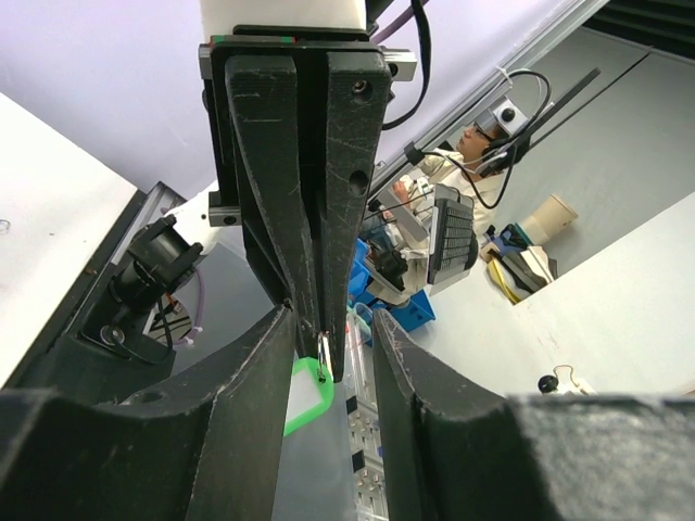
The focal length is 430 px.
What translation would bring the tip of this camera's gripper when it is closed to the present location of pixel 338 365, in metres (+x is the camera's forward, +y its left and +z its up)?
(0.019, -0.002, -0.022)

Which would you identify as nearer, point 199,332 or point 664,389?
point 199,332

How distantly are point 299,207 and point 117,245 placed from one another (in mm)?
588

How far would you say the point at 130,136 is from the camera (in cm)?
75.8

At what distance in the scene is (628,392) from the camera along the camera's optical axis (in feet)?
6.25

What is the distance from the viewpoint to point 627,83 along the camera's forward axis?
3.29 m

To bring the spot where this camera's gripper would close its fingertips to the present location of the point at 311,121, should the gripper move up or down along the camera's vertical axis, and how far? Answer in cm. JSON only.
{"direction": "up", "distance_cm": 7.1}

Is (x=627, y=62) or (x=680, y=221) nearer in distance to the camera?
(x=680, y=221)

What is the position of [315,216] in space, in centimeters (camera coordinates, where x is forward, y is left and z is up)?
(16.8, 1.2, 1.9)

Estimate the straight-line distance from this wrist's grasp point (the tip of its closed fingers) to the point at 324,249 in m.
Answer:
0.03

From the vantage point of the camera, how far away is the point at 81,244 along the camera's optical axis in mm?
593

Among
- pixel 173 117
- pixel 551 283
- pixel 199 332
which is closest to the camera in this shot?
pixel 199 332

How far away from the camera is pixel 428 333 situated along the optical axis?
2887mm

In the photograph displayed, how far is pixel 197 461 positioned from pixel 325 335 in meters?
0.11

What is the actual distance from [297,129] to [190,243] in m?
0.41

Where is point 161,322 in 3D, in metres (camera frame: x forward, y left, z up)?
(0.615, 0.266, -0.083)

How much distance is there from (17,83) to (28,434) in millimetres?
890

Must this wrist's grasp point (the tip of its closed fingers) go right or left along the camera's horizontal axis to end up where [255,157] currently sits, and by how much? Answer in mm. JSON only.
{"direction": "left", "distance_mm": 26}

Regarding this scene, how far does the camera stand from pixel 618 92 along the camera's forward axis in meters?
3.29

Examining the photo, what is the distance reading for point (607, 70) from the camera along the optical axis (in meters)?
3.46

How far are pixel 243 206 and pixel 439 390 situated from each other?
0.14 meters

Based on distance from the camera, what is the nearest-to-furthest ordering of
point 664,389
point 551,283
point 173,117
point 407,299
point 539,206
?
point 173,117, point 407,299, point 664,389, point 551,283, point 539,206

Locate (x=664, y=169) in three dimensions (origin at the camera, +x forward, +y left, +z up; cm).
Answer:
(265.5, -200.7, 60.1)

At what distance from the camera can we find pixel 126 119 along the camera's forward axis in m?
0.74

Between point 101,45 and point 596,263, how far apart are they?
8.240ft

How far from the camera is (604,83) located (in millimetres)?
3449

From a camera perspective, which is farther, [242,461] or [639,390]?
[639,390]
